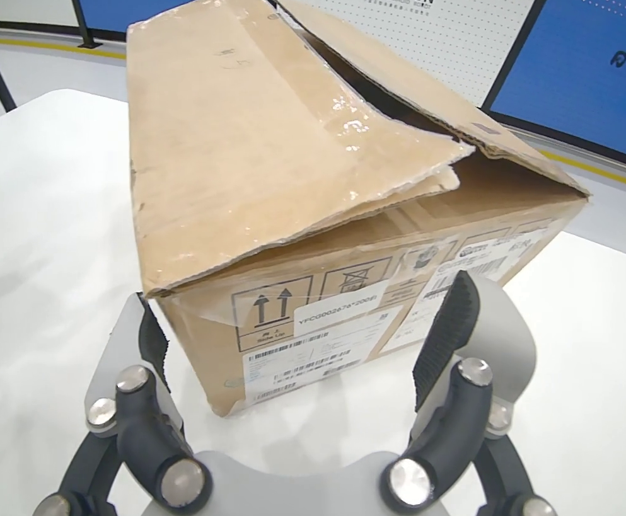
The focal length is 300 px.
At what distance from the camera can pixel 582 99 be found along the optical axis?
6.043 feet

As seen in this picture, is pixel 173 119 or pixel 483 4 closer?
pixel 173 119

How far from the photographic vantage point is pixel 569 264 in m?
0.380

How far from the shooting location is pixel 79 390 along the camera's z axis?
0.222 m

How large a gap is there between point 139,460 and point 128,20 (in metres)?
2.883

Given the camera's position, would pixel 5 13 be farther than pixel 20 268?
Yes

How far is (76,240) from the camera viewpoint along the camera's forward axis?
31.1 centimetres

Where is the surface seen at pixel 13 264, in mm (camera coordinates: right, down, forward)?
(-295, 7, 285)

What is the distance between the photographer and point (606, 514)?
210 mm

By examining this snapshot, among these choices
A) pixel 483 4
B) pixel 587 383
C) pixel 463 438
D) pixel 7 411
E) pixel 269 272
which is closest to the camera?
pixel 463 438

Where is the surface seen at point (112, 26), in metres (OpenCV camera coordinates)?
(-1.433, -1.642, 2.067)

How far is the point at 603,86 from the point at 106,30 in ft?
10.995

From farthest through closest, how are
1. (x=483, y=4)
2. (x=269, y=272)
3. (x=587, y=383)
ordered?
1. (x=483, y=4)
2. (x=587, y=383)
3. (x=269, y=272)

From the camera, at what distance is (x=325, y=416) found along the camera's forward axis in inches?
9.22

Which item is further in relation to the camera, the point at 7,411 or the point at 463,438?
the point at 7,411

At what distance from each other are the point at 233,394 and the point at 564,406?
0.953 ft

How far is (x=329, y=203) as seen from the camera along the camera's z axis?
0.091m

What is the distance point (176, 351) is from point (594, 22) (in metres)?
2.555

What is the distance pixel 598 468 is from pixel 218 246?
0.350 m

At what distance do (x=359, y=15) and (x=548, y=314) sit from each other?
84.35 inches

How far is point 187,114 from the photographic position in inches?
4.98

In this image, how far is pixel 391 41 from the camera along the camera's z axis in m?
1.881

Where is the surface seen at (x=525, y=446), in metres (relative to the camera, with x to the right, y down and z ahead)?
(0.173, 0.155, 0.239)
